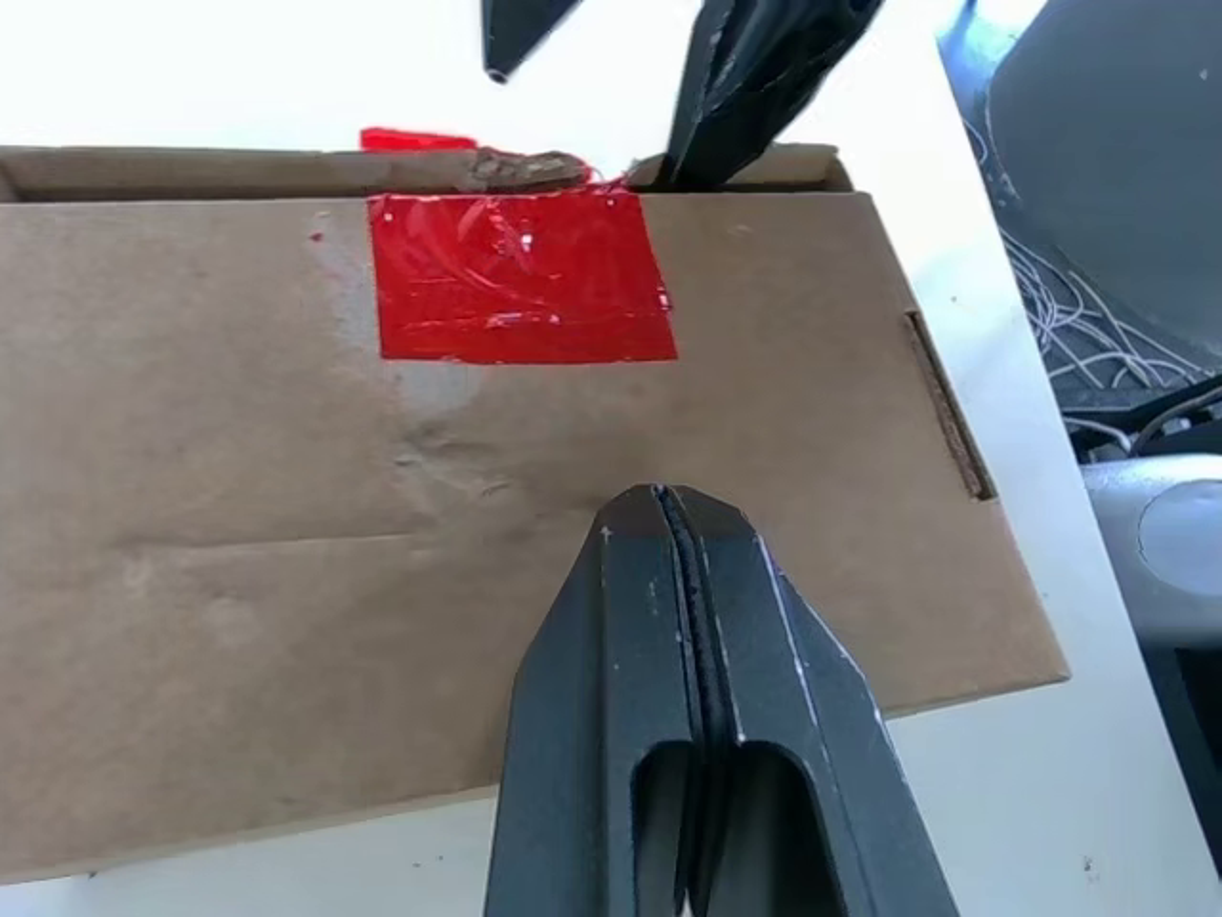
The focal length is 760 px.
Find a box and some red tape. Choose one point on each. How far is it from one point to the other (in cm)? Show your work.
Box: at (291, 545), depth ~ 9.1 cm
Red tape: at (489, 277), depth ~ 10.4 cm
Gap in the image plane ~ 4.2 cm
Depth gap = 10.4 - 9.1 = 1.3 cm
Distance = sqrt(gap in the image plane**2 + depth gap**2) = sqrt(4.2**2 + 1.3**2) = 4.4 cm
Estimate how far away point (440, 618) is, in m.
0.090
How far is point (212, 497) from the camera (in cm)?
9.1
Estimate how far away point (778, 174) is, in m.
0.128
